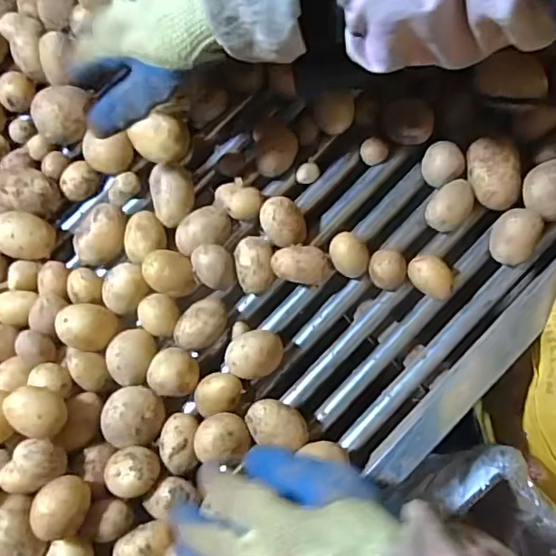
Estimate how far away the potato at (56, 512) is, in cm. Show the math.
Edge pixels: (61, 476), (60, 539)
Actual span ≈ 5.0 cm
Span in pixels = √((61 − 60)² + (539 − 476)²) = 63 px
Focal length ≈ 540 px
Depth = focal length × actual span ÷ span in pixels = 540 × 5.0 ÷ 63 = 42.9 cm
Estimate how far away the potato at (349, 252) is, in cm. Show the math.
Edge pixels: (349, 231), (349, 278)
Actual span ≈ 4.3 cm
Span in pixels = 278 − 231 = 47 px
Depth = focal length × actual span ÷ span in pixels = 540 × 4.3 ÷ 47 = 49.4 cm
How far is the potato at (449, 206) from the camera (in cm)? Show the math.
Edge pixels: (449, 182), (449, 232)
Actual span ≈ 4.7 cm
Span in pixels = 232 − 182 = 50 px
Depth = focal length × actual span ÷ span in pixels = 540 × 4.7 ÷ 50 = 50.8 cm
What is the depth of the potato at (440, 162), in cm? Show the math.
Edge pixels: (439, 141), (439, 187)
Actual span ≈ 4.3 cm
Span in pixels = 187 − 141 = 46 px
Depth = focal length × actual span ÷ span in pixels = 540 × 4.3 ÷ 46 = 50.5 cm
